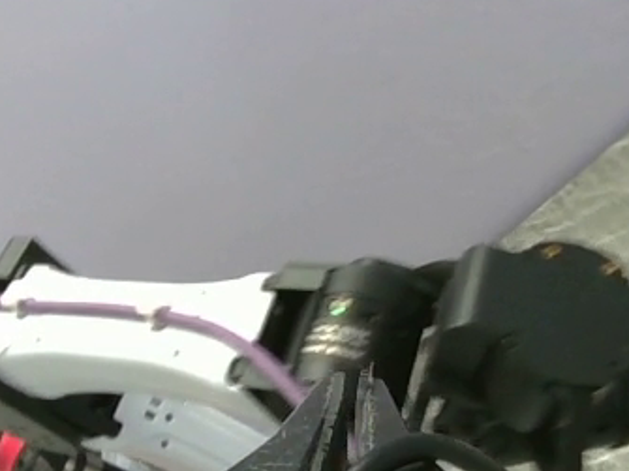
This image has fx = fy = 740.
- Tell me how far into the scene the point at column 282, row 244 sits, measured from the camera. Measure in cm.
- The point at column 282, row 244 sits about 83.0 centimetres away.
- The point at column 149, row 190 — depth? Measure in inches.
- It's roughly 30.4 inches from the lens.
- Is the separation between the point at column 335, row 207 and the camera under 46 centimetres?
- no
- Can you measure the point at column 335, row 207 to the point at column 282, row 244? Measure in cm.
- It comes to 7.3 centimetres.
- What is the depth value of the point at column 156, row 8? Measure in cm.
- That's 68.5 centimetres.
